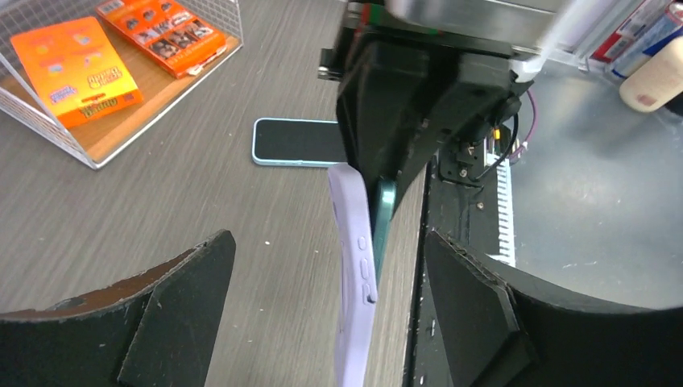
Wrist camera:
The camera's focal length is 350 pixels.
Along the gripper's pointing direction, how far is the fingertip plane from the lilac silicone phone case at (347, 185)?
About 3.6 cm.

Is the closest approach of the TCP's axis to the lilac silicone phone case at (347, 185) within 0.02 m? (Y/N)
Y.

